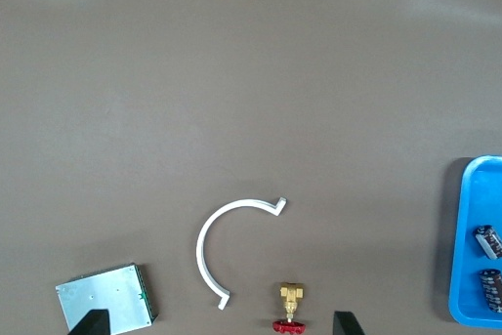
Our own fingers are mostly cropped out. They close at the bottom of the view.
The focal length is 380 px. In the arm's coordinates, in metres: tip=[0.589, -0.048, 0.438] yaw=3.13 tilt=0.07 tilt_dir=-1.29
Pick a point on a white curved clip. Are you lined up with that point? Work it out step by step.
White curved clip: pixel (275, 209)
Where the gripper would land: (245, 221)
Error right in the image ≈ 0.048 m
Error up in the image ≈ 0.021 m
Image right, in the arm's axes = (cos(yaw), sin(yaw)) = (cos(3.13), sin(3.13)) = (-1.000, 0.012)
Image up, in the arm's axes = (-sin(yaw), cos(yaw)) = (-0.012, -1.000)
Move = error right * image right + error up * image up = 0.048 * (-1.000, 0.012) + 0.021 * (-0.012, -1.000) = (-0.048, -0.020) m
New position = tip + move = (0.589, -0.048) + (-0.048, -0.020) = (0.541, -0.068) m
Distance to move = sqrt((-0.048)^2 + (-0.020)^2) = 0.052 m
Lined up (within 0.02 m)? 0.052 >= 0.02, so no
